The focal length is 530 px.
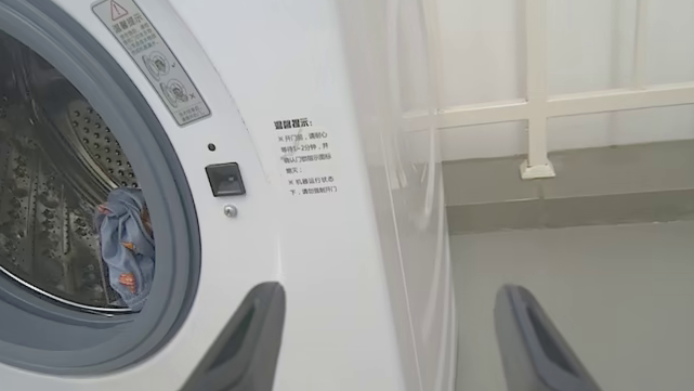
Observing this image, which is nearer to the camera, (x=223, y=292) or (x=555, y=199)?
(x=223, y=292)

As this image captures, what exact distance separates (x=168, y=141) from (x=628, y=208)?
885 millimetres

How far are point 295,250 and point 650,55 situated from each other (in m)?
0.90

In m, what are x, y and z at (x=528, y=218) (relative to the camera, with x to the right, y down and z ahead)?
(0.353, 0.045, 1.004)

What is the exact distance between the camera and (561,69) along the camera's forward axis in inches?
38.98

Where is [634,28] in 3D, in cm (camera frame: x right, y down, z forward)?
(51.9, -29.9, 92.7)

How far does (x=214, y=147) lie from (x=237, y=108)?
46 millimetres

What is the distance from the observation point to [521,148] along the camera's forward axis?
110.2 centimetres

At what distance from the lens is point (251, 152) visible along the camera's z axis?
332mm

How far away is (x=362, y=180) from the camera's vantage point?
30.5 cm

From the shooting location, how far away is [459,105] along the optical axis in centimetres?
104.8

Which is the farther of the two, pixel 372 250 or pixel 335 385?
pixel 335 385

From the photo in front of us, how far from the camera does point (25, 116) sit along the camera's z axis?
27.97 inches

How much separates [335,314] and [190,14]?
7.93 inches

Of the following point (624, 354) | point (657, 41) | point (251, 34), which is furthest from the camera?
point (657, 41)

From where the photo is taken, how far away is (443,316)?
2.028 feet

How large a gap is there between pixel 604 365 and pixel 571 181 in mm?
428

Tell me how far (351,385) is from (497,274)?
0.60 m

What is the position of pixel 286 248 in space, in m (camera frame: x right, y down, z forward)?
(-0.037, 0.034, 0.336)

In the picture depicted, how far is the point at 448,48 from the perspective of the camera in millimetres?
1003

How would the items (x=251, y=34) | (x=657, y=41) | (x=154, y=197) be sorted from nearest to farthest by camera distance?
(x=251, y=34) → (x=154, y=197) → (x=657, y=41)

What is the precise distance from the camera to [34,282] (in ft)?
1.81

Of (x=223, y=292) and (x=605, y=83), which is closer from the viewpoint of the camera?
(x=223, y=292)
